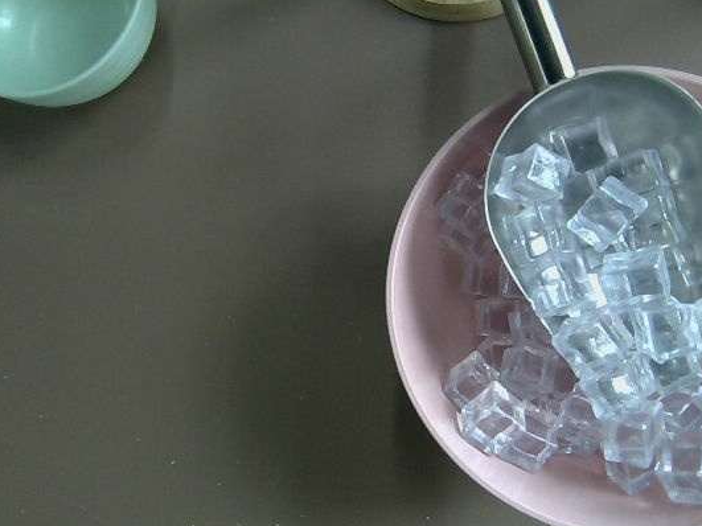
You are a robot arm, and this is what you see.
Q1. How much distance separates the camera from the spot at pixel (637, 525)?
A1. Close to 9.6 inches.

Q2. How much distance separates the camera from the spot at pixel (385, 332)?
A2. Close to 14.2 inches.

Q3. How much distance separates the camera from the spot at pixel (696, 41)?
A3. Close to 14.0 inches.

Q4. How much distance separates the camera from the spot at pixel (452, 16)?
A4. Close to 14.9 inches.

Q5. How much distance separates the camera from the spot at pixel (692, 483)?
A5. Close to 9.6 inches.

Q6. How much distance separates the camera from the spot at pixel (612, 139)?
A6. Close to 10.4 inches.

